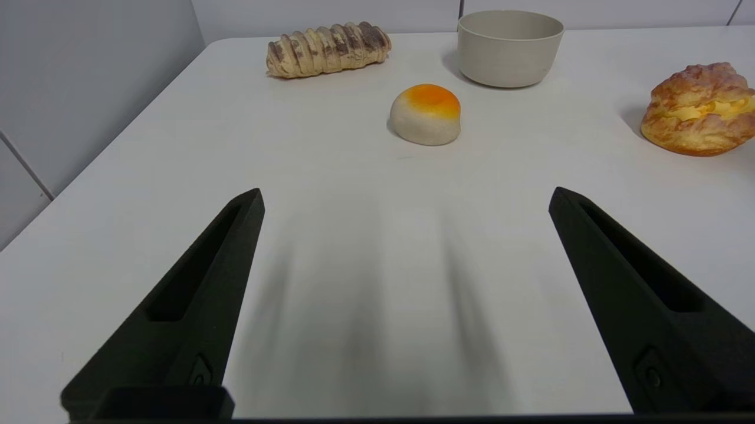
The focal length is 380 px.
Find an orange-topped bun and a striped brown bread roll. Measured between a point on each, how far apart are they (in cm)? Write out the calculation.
Orange-topped bun: at (426, 109), depth ≈ 32.0 cm
Striped brown bread roll: at (326, 50), depth ≈ 44.7 cm
Gap in the image plane ≈ 14.8 cm
Depth gap = 44.7 − 32.0 = 12.7 cm
Total distance = √(gap in the image plane² + depth gap²) = √(14.8² + 12.7²) = 19.5 cm
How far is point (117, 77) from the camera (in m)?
0.39
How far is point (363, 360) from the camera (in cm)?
19.1
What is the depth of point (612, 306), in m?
0.09
